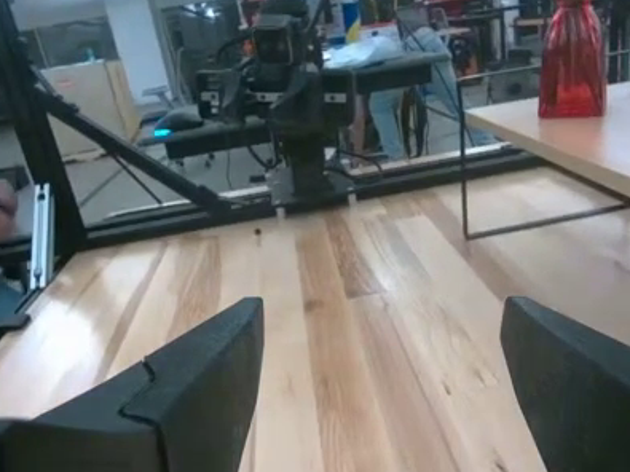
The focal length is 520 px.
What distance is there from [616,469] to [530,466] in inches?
10.25

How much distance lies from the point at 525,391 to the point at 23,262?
2.695 feet

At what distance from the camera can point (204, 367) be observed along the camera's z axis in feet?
0.24

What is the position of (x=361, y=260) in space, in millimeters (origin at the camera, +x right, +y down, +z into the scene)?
(53, 28, 587)

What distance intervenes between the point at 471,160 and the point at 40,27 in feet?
15.10

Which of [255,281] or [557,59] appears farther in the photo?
[255,281]

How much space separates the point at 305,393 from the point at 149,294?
283 millimetres

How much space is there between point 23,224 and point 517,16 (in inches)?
198.45

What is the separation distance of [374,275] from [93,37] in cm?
458.9

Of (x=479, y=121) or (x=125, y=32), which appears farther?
(x=125, y=32)

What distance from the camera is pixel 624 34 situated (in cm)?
430.4

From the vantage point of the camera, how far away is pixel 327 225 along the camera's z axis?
2.321 feet

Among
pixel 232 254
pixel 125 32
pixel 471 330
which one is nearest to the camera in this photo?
pixel 471 330

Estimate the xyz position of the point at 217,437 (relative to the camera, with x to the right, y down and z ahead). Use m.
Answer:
(-0.014, 0.030, 0.078)

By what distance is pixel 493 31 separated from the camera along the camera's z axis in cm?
481.3

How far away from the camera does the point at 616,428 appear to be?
6.9 centimetres

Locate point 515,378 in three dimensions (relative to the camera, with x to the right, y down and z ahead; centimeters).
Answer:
(3.9, 2.7, 9.8)

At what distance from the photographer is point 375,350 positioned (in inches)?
16.73

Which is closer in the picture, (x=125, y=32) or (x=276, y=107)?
(x=276, y=107)

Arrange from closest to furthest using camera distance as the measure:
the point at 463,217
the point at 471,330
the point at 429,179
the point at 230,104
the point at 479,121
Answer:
the point at 471,330
the point at 479,121
the point at 230,104
the point at 463,217
the point at 429,179

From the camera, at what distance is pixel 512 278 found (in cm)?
49.2

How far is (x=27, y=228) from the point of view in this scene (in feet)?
2.64

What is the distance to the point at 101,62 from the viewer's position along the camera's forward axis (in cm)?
441.2
